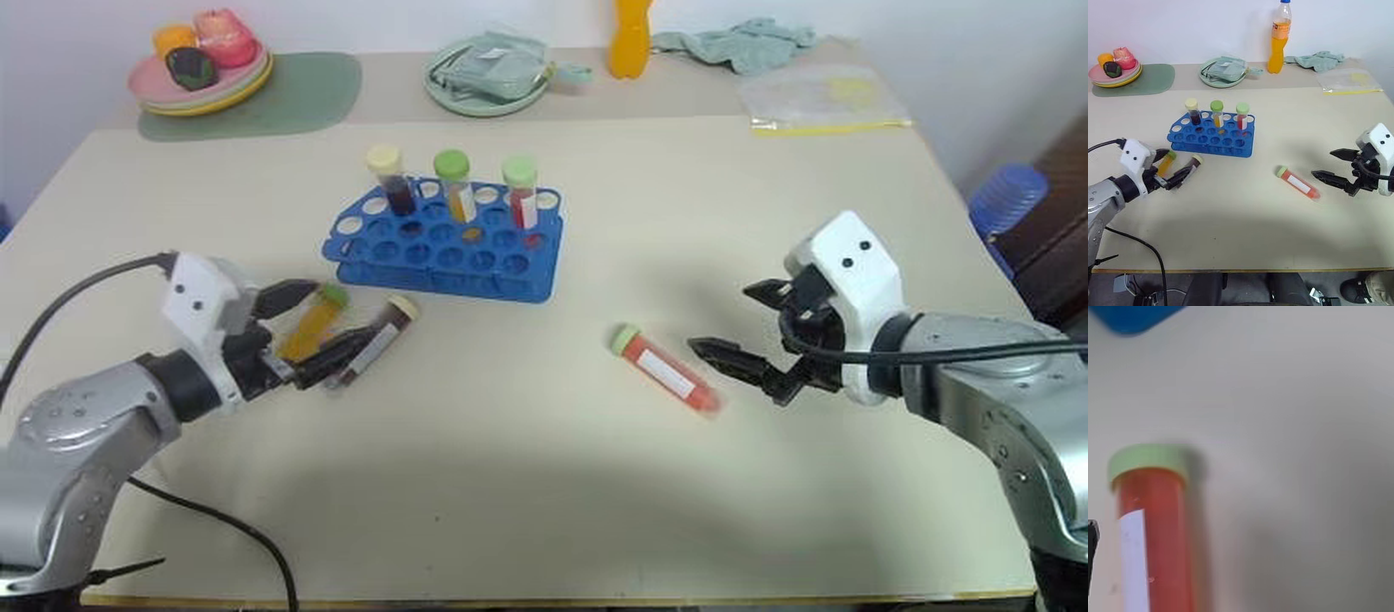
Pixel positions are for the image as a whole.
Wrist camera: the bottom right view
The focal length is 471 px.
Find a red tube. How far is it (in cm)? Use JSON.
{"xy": [1156, 575], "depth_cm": 17.4}
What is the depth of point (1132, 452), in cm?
18.9
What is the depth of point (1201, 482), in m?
0.211
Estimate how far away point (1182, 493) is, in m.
0.199
